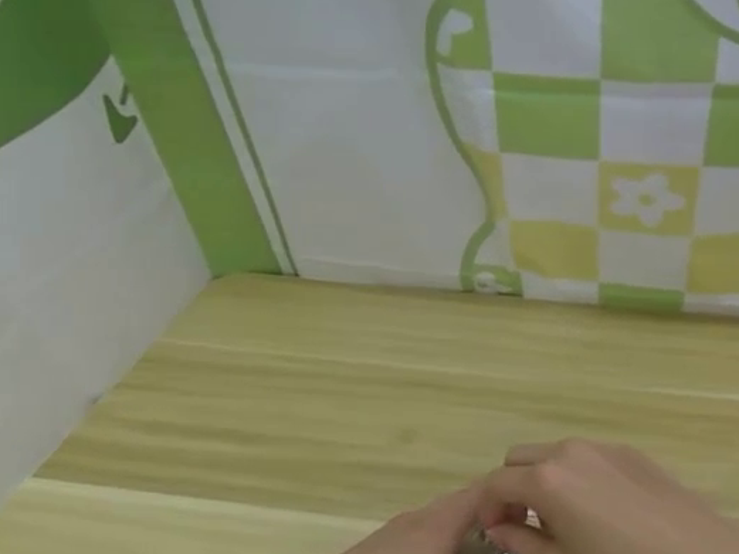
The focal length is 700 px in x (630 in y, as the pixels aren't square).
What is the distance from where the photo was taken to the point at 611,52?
0.405 meters

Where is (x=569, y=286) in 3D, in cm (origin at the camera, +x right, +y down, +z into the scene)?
(16.9, 1.1, 59.0)

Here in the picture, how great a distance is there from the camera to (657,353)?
547 millimetres

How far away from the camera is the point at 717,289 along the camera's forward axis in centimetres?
52.6

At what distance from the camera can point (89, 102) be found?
563 millimetres

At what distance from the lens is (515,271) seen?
0.598 metres

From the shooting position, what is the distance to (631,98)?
1.383 ft

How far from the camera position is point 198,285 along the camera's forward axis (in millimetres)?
727

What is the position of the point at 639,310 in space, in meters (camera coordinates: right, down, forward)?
(0.234, 0.035, 0.587)

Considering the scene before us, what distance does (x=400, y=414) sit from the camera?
0.553 meters

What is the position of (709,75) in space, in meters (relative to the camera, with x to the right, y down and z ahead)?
(0.208, -0.141, 0.393)

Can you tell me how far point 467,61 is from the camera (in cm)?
44.7
